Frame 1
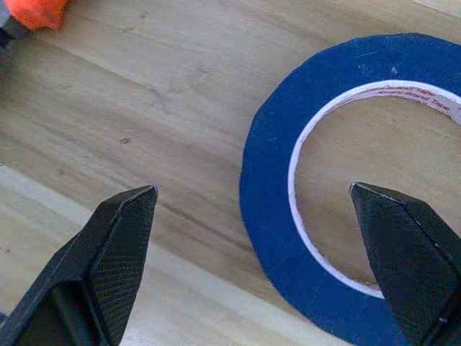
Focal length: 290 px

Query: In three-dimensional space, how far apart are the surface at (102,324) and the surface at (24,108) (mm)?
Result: roughly 122 millimeters
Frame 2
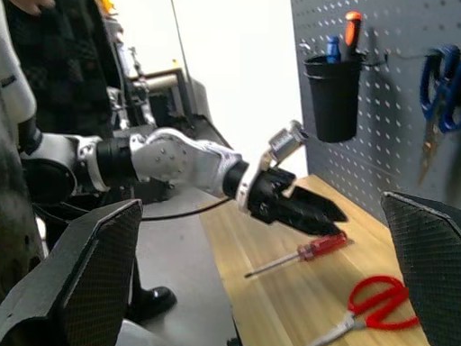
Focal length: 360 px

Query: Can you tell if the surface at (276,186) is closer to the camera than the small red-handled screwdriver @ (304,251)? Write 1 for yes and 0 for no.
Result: 1
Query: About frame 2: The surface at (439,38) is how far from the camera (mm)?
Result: roughly 375 millimeters
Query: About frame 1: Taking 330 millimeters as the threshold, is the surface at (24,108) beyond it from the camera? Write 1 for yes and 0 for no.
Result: 0
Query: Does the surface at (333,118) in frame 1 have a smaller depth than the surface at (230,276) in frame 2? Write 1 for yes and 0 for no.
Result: 1
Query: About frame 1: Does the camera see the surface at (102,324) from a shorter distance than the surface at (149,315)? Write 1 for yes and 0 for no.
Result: 1
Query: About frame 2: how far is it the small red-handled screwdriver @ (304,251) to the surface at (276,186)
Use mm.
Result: roughly 171 millimeters
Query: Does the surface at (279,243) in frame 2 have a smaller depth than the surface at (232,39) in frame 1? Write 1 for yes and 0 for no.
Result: 0
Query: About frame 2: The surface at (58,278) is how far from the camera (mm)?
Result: roughly 62 millimeters
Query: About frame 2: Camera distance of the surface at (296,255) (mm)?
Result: roughly 560 millimeters
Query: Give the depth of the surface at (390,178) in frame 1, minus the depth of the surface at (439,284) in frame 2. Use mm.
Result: 45 millimeters
